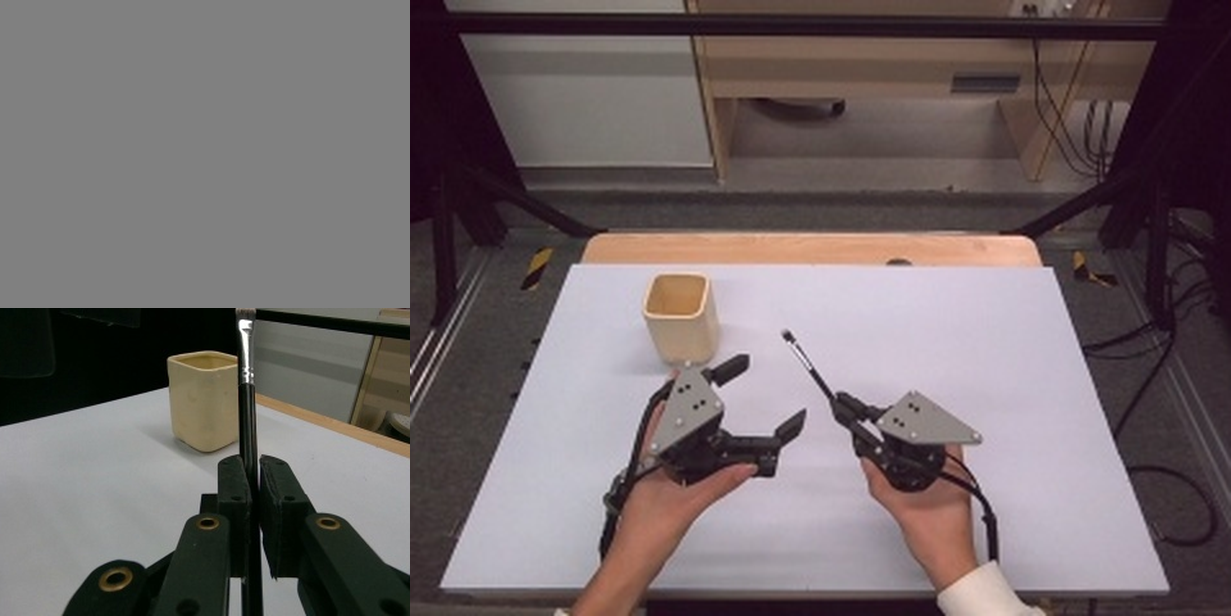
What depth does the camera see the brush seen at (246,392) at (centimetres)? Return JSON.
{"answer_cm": 9.9}
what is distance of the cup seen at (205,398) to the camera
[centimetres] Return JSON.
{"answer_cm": 31.7}
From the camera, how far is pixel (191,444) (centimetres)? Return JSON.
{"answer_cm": 36.8}
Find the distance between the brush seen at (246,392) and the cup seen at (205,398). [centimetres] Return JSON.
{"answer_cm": 22.4}
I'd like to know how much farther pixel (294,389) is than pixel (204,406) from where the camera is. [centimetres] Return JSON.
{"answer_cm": 124.9}
